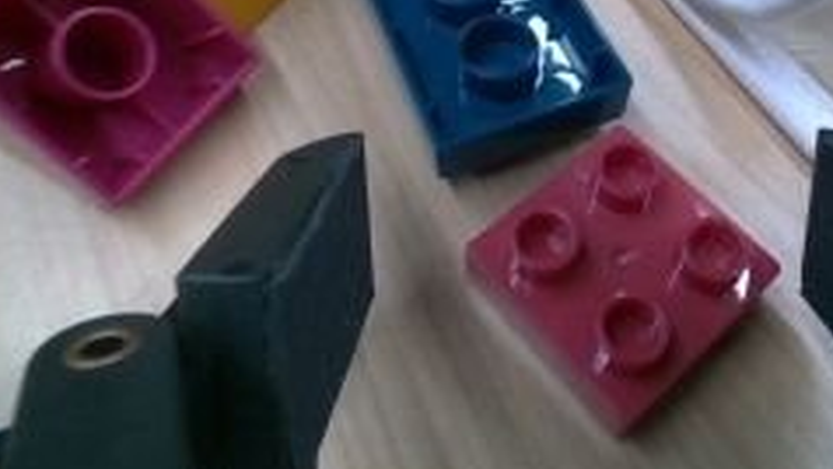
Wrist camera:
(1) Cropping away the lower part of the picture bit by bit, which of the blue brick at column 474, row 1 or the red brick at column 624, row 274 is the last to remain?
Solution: the blue brick
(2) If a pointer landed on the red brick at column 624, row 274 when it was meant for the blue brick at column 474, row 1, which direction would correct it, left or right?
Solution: left
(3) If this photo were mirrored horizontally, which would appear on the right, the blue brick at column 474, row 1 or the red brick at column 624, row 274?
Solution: the blue brick
